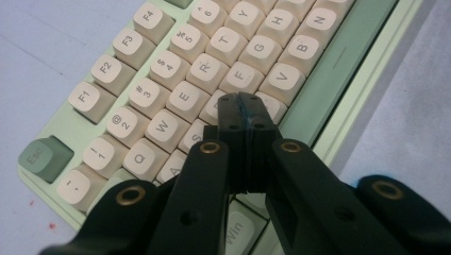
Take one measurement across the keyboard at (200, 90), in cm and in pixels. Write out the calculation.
True span: about 20.1 cm
Edge pixels: (40, 133), (399, 39)
Apparent span = sqrt((399 - 40)^2 + (133 - 39)^2) = 371 px
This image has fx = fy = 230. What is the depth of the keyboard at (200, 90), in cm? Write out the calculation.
Depth = focal length * true span / apparent span = 230 * 20.1 / 371 = 12.5 cm
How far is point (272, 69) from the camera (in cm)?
11.5
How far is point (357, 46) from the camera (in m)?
0.111
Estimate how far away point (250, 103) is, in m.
0.095
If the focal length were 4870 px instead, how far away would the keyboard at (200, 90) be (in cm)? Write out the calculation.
Depth = focal length * true span / apparent span = 4870 * 20.1 / 371 = 263.8 cm
